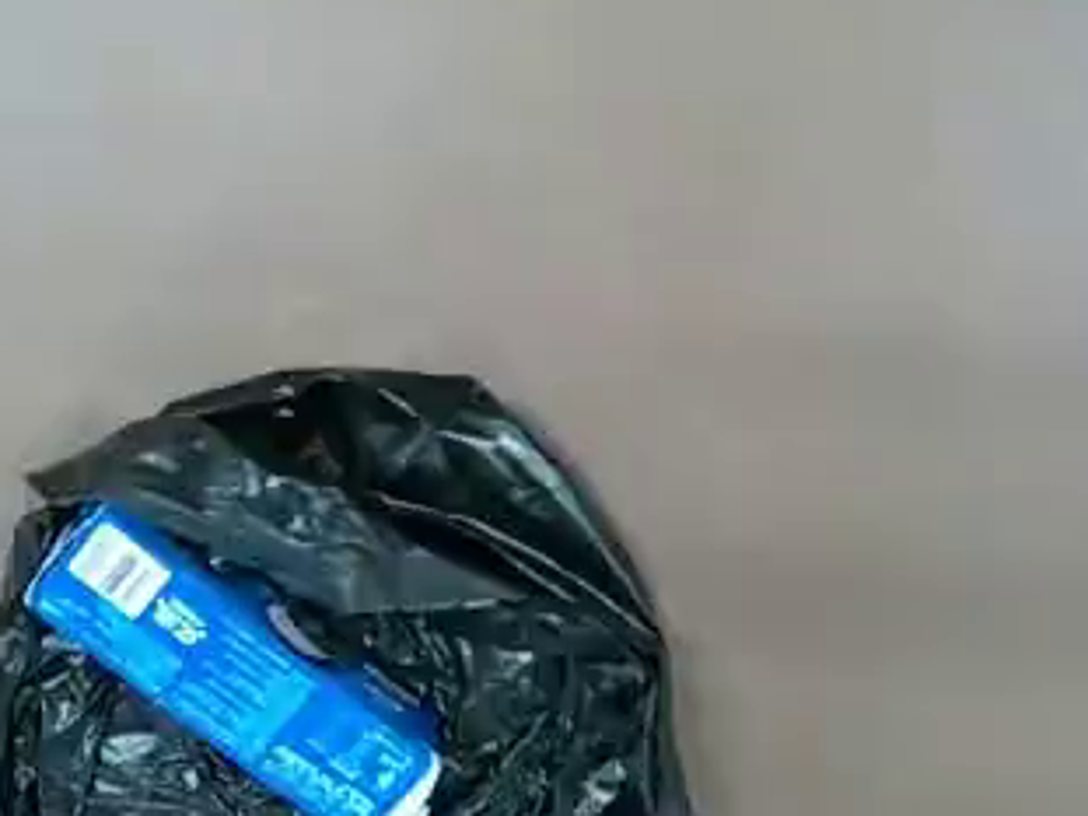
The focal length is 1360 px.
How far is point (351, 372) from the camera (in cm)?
57.6
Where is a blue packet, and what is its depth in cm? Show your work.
Position in the image: (323, 733)
Endpoints: (59, 541), (424, 806)
Size in pixels = √((424 − 59)² + (806 − 541)²) = 451 px
Actual size ≈ 18.7 cm
Distance from the camera = focal length × actual size / size in pixels = 1360 × 18.7 / 451 = 56.4 cm
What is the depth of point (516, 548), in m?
0.575
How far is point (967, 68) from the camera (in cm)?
55.5
